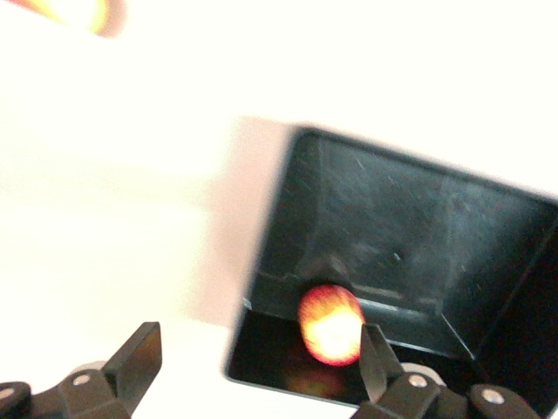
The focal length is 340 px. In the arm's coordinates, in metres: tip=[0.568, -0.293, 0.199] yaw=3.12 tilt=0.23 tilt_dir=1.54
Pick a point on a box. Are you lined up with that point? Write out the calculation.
Box: pixel (384, 219)
Going straight down, the gripper lands at: (272, 212)
Error right in the picture ≈ 0.118 m
Error up in the picture ≈ -0.008 m
Picture right, in the arm's axes = (cos(yaw), sin(yaw)) = (cos(3.12), sin(3.12)) = (-1.000, 0.022)
Picture up, in the arm's axes = (-sin(yaw), cos(yaw)) = (-0.022, -1.000)
Move = error right * picture right + error up * picture up = 0.118 * (-1.000, 0.022) + (-0.008) * (-0.022, -1.000) = (-0.118, 0.011) m
Target = tip + move = (0.568, -0.293) + (-0.118, 0.011) = (0.450, -0.282) m
Length of the move = sqrt((-0.118)^2 + 0.011^2) = 0.119 m
Lined up (within 0.02 m)? 0.119 >= 0.02, so no
